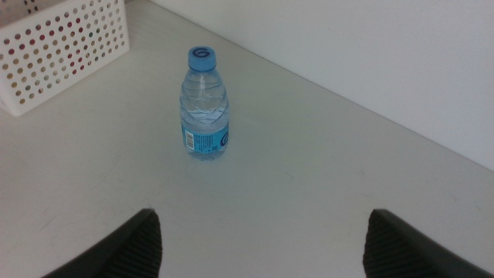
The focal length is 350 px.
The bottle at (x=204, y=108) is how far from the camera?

42.7 cm

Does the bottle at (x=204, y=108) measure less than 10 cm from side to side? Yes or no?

yes

